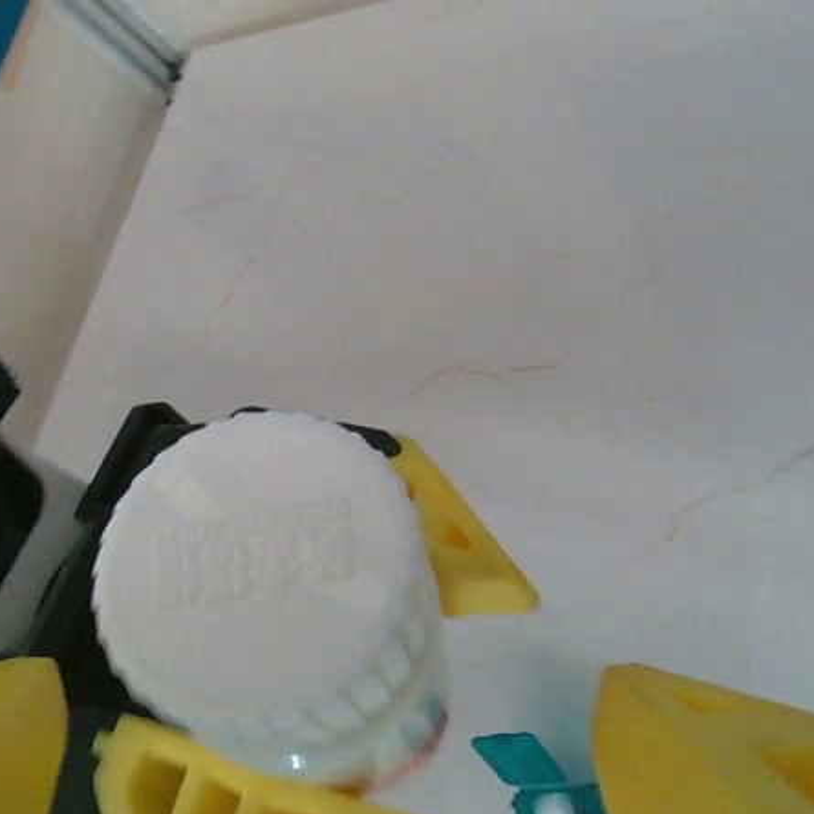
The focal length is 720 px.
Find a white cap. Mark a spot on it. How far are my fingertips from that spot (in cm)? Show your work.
Where the fingertips would meet: at (328, 696), depth ~ 9.4 cm
White cap: at (267, 608), depth ~ 8.3 cm
Forward = object depth - fingertip depth = 8.3 - 9.4 = -1.1 cm
Right of the fingertips ~ -0.7 cm
Down from the fingertips ~ -1.4 cm
Total distance = sqrt(forward**2 + right**2 + down**2) = sqrt((-1.1)**2 + (-0.7)**2 + (-1.4)**2) = 1.9 cm
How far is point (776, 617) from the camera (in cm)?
29.4
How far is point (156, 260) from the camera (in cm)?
64.6
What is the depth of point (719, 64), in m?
0.379
